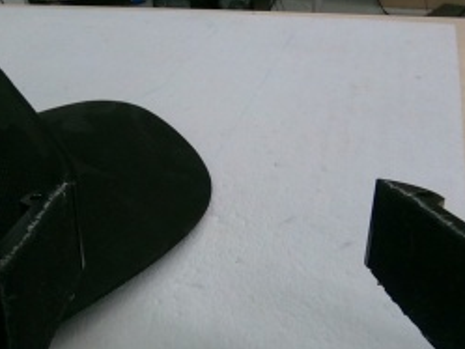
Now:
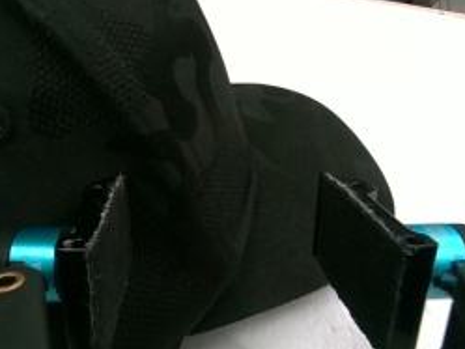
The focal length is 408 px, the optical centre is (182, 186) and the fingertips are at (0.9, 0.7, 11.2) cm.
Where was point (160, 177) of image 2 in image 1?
out of view
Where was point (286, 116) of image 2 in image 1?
[105, 124]
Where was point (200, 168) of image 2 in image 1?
out of view
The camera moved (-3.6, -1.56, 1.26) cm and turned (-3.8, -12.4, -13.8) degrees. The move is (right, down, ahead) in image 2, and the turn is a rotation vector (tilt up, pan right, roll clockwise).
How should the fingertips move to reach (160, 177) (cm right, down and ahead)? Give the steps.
Same point in image 1: out of view, so can't triangulate
Depth ≈ 11.7 cm
Right of the camera = (x − centre x) × depth ÷ focal length = (160 − 182) × 11.7 ÷ 408 = -0.6 cm
Down from the camera = (y − centre y) × depth ÷ focal length = (177 − 186) × 11.7 ÷ 408 = -0.3 cm
From the fingertips = (right, down, depth) − fingertips = (-0.6, -0.3, 11.7) − (0.9, 0.7, 11.2) = (-1.5, -1.0, 0.5) cm
Would closing now pinch that exact spot? maybe
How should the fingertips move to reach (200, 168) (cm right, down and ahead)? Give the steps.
Same point in image 1: out of view, so can't triangulate
Depth ≈ 12.9 cm
Right of the camera = (x − centre x) × depth ÷ focal length = (200 − 182) × 12.9 ÷ 408 = 0.6 cm
Down from the camera = (y − centre y) × depth ÷ focal length = (168 − 186) × 12.9 ÷ 408 = -0.6 cm
From the fingertips = (right, down, depth) − fingertips = (0.6, -0.6, 12.9) − (0.9, 0.7, 11.2) = (-0.3, -1.3, 1.7) cm
Would closing now pinch that exact spot? no
